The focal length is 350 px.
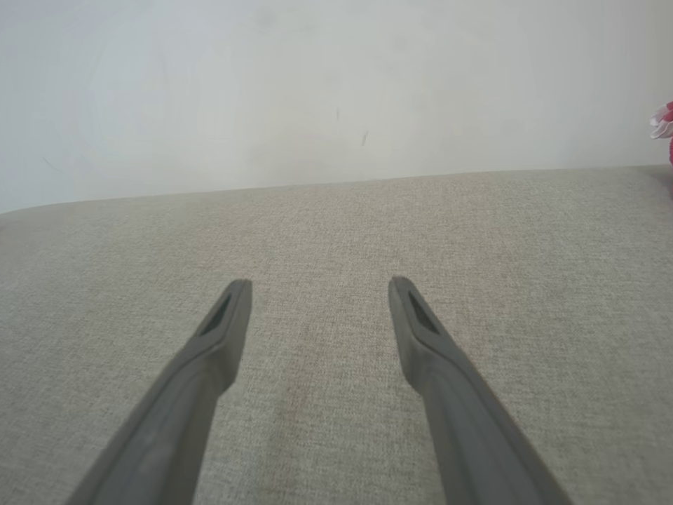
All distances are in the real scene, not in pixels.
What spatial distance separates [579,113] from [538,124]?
43 mm

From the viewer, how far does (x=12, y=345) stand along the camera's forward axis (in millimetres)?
190

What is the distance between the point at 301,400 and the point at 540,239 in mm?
164

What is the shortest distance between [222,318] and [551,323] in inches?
5.39

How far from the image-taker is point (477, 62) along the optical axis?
398mm

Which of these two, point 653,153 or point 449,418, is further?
point 653,153

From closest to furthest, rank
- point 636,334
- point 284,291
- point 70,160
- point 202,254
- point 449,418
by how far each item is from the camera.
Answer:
1. point 449,418
2. point 636,334
3. point 284,291
4. point 202,254
5. point 70,160

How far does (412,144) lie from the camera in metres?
0.460

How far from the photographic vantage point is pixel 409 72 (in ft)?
1.372

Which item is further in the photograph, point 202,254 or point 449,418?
point 202,254

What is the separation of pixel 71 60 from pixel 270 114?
1.030ft

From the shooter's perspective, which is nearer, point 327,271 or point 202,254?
point 327,271

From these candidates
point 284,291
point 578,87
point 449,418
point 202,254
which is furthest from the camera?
point 578,87

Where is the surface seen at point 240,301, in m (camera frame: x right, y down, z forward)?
(-0.028, 0.014, 0.097)

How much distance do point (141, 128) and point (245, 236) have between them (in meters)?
0.398

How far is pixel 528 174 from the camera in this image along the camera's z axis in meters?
0.303

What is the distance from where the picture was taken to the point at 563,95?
394 millimetres

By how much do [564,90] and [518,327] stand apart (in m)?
0.370

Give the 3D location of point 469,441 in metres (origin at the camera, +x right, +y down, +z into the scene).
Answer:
(0.025, 0.035, 0.061)

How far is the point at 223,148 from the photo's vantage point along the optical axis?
20.41 inches

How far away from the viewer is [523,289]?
167 mm

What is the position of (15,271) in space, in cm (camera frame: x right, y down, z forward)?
(-26.5, 1.5, 26.9)

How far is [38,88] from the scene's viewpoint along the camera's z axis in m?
0.534
